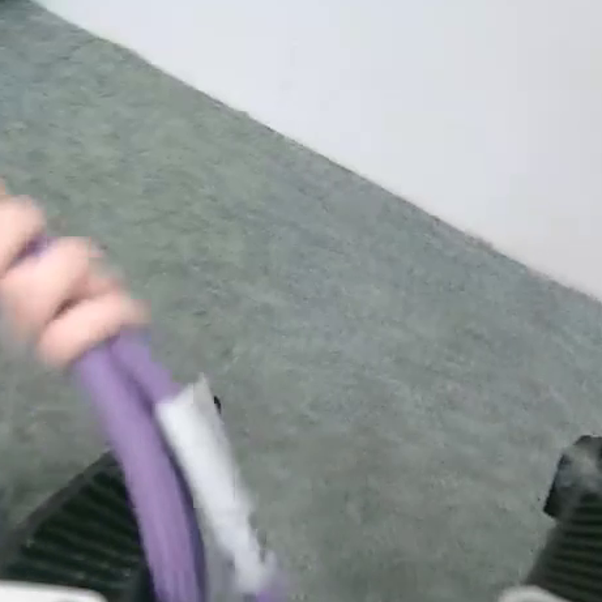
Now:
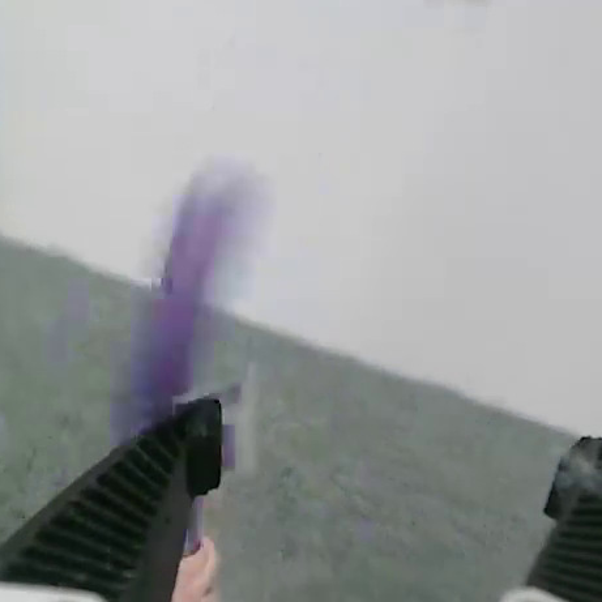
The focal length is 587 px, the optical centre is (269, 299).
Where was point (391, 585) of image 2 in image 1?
[491, 563]
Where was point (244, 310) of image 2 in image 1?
[353, 154]
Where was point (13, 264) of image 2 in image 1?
[73, 59]
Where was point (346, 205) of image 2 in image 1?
[531, 24]
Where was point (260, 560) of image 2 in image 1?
[334, 511]
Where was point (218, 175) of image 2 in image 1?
out of view
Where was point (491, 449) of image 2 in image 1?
out of view
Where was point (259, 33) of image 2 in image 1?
out of view
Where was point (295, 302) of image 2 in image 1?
[423, 153]
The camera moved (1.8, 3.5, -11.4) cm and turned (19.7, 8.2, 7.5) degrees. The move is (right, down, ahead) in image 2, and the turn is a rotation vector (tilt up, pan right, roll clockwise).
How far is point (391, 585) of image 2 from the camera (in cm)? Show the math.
Match in image 1: (491, 563)
Lens distortion: small
With the camera's turn undone = (491, 563) rotated by (-19.7, -8.2, -7.5) degrees = (493, 802)
Shift in y = 802 − 585 = 217 px
Pixels from centre = 802 − 299 = 503 px
Depth = (focal length × move down − pixels from centre × move ahead) / shift = (587 × 3.5 − 503 × (-11.4)) / 217 = (2054.5 − (-5734.2)) / 217 = 7788.7 / 217 = 35.9 cm
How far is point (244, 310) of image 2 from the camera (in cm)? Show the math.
Match in image 1: (353, 154)
Lens distortion: small
With the camera's turn undone = (353, 154) rotated by (-19.7, -8.2, -7.5) degrees = (261, 355)
Shift in y = 355 − 310 = 45 px
Pixels from centre = 355 − 299 = 56 px
Depth = (focal length × move down − pixels from centre × move ahead) / shift = (587 × 3.5 − 56 × (-11.4)) / 45 = (2054.5 − (-638.4)) / 45 = 2692.9 / 45 = 59.8 cm
